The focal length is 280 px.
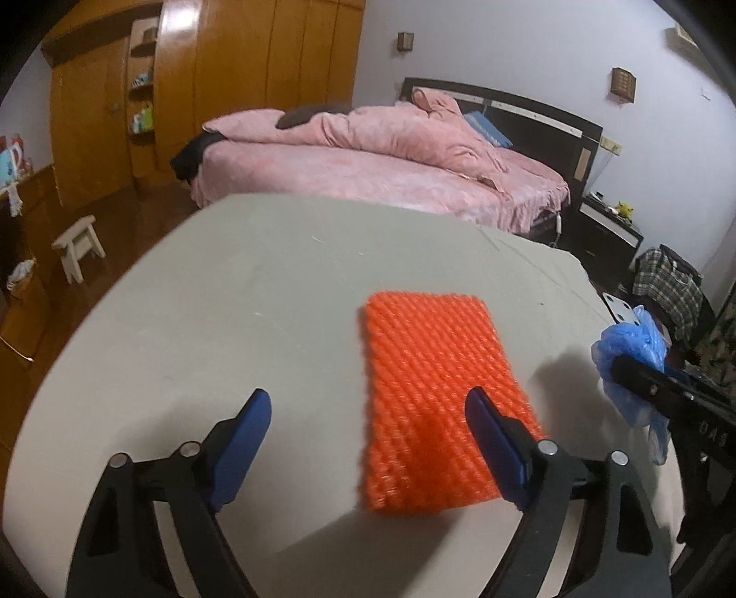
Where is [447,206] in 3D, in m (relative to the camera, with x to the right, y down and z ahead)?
(0.192, -0.260, 0.631)

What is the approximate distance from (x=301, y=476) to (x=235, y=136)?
1475 millimetres

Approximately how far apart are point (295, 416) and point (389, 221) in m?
0.271

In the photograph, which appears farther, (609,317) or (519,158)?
(519,158)

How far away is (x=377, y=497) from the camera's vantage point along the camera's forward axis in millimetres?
110

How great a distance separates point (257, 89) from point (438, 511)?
10.612ft

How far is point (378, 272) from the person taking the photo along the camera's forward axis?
25.2 cm

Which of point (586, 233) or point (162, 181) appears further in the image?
point (162, 181)

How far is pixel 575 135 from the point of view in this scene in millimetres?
1299

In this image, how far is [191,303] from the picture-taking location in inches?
7.72

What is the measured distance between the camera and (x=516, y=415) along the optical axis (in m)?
0.145

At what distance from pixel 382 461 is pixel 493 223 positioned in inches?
34.96

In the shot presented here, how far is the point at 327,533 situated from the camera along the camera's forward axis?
0.098 meters

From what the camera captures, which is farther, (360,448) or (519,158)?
(519,158)

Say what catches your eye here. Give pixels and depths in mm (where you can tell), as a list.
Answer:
- orange foam net sheet (433, 400)
- grey table (230, 299): 205 mm
- small stool (78, 244)

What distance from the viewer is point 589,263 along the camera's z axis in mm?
1404

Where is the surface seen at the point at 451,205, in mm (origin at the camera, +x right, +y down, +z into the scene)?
(207, -267, 644)

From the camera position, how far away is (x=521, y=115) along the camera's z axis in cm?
153.4
